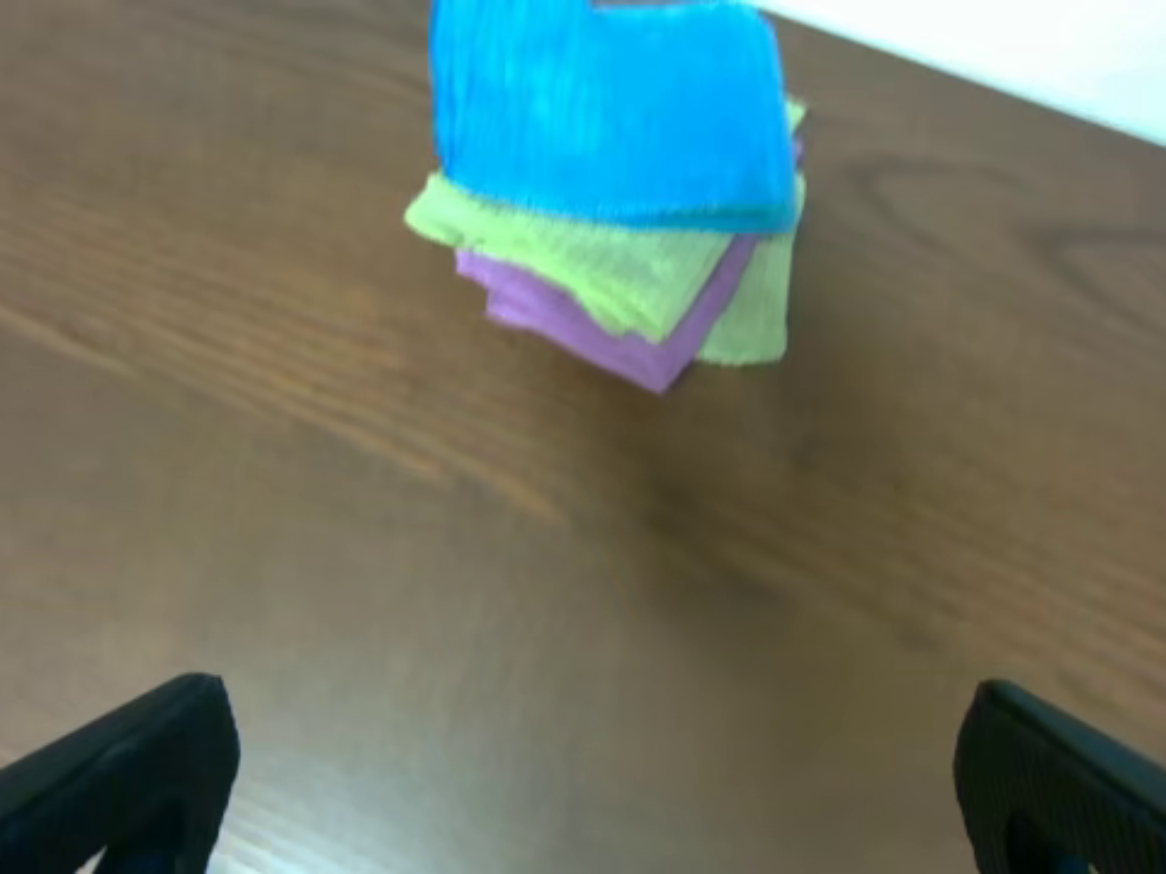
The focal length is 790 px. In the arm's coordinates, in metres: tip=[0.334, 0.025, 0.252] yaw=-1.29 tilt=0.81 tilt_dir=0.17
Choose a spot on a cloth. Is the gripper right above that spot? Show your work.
Cloth: pixel (608, 105)
Where the gripper would land: (515, 723)
Error right in the image ≈ 0.027 m
Error up in the image ≈ 0.253 m
Image right, in the arm's axes = (cos(yaw), sin(yaw)) = (cos(-1.29), sin(-1.29)) = (0.277, -0.961)
Image up, in the arm's axes = (-sin(yaw), cos(yaw)) = (0.961, 0.277)
Move = error right × image right + error up × image up = 0.027 × (0.277, -0.961) + 0.253 × (0.961, 0.277) = (0.251, 0.044) m
Goal = tip + move = (0.334, 0.025) + (0.251, 0.044) = (0.585, 0.069) m
Length of the move = √(0.251² + 0.044²) = 0.255 m
Lined up (within 0.02 m)? 0.255 ≥ 0.02, so no
